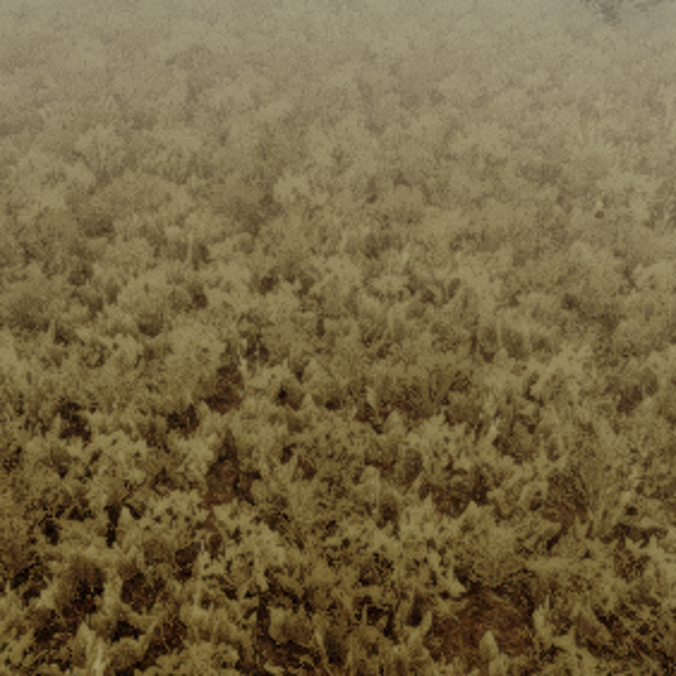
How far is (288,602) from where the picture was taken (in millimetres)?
4630

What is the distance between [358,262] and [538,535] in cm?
320

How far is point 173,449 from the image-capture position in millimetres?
5614

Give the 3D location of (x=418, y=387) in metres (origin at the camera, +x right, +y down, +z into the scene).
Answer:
(0.62, 0.37, 6.50)

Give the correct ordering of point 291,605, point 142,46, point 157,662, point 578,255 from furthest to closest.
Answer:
point 142,46 > point 578,255 > point 291,605 > point 157,662

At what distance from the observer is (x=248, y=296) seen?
6924 mm

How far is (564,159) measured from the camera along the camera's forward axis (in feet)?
29.8

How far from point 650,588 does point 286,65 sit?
339 inches

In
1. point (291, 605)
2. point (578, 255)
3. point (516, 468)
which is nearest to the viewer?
point (291, 605)

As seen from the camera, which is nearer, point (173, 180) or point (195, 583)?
point (195, 583)

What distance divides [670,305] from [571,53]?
6553 millimetres

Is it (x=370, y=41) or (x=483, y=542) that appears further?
(x=370, y=41)

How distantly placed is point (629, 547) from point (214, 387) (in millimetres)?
3172

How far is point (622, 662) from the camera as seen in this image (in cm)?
488

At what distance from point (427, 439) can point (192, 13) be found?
12331 mm

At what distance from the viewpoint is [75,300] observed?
690cm

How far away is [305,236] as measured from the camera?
8.09 metres

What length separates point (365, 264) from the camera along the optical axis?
7694mm

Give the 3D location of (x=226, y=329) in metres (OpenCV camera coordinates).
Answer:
(-0.99, -0.09, 6.58)

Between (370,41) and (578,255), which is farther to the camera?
(370,41)

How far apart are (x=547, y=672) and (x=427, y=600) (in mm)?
749

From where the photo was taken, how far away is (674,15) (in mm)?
13993

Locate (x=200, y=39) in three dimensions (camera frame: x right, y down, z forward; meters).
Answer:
(-2.44, -5.25, 12.81)
